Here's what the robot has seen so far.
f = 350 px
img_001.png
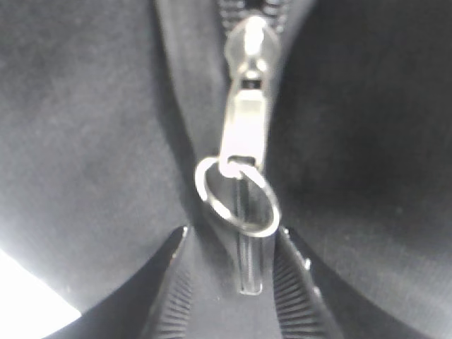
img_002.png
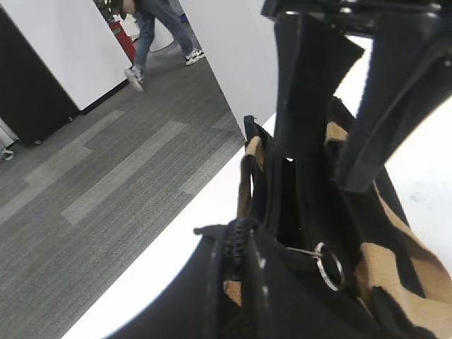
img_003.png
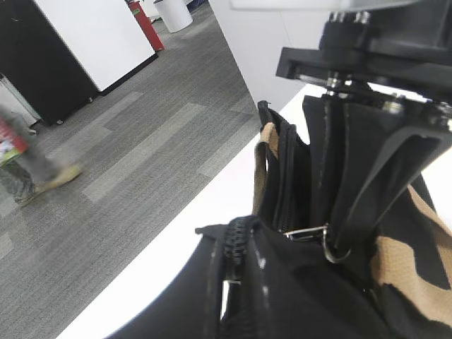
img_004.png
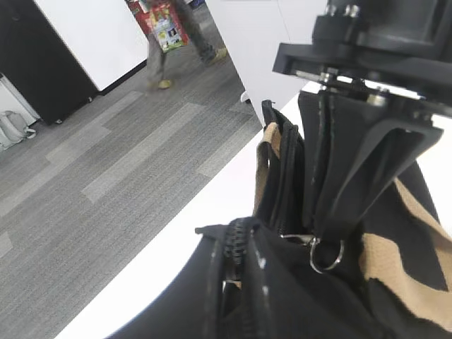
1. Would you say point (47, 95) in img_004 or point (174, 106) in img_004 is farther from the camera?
point (47, 95) in img_004
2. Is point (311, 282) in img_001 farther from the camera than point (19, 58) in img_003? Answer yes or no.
no
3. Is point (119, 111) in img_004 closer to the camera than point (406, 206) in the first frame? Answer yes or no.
no
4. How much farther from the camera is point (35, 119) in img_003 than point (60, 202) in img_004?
127.1 cm
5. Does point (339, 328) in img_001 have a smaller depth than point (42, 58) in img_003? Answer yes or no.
yes
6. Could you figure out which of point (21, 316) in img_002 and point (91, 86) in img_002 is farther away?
point (91, 86) in img_002
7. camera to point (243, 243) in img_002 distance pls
10.3 cm
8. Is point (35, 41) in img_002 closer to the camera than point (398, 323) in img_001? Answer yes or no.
no
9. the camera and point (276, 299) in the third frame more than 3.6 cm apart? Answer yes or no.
yes
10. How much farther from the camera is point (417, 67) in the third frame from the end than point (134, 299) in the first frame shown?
3.2 cm
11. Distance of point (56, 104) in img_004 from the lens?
322.7 cm
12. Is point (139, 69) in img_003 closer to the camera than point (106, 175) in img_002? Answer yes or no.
no
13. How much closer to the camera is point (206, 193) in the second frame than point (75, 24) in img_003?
255.0 cm
